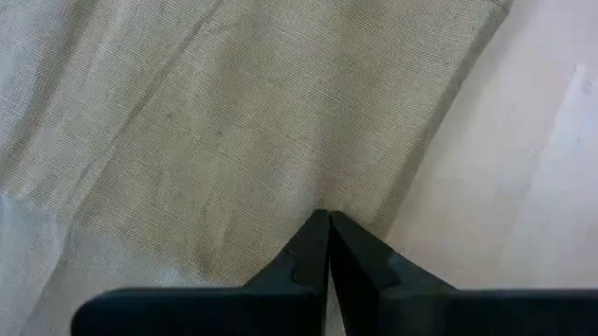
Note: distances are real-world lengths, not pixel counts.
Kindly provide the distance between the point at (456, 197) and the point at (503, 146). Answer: 2.4 cm
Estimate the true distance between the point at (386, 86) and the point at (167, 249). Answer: 9.5 cm
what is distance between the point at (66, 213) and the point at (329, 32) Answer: 11.0 cm
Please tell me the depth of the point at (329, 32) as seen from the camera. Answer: 10.3 cm
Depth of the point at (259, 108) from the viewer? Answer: 10.6 cm
